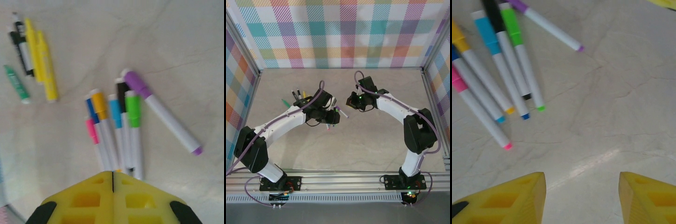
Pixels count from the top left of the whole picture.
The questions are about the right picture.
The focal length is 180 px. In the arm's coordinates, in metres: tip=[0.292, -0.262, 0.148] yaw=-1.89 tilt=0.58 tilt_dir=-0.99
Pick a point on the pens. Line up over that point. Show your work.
Pens: at (504, 70)
Going straight down, the gripper lands at: (539, 142)
Offset right in the picture ≈ -0.036 m
Offset up in the picture ≈ 0.079 m
Picture right, in the arm's axes = (cos(yaw), sin(yaw)) = (cos(-1.89), sin(-1.89)) = (-0.314, -0.949)
Picture up, in the arm's axes = (-sin(yaw), cos(yaw)) = (0.949, -0.314)
Move = offset right * picture right + offset up * picture up = -0.036 * (-0.314, -0.949) + 0.079 * (0.949, -0.314) = (0.086, 0.009) m
New position = tip + move = (0.292, -0.262) + (0.086, 0.009) = (0.378, -0.253) m
Distance to move = sqrt(0.086^2 + 0.009^2) = 0.086 m
Lined up to begin with (within 0.02 m)? 0.086 >= 0.02, so no
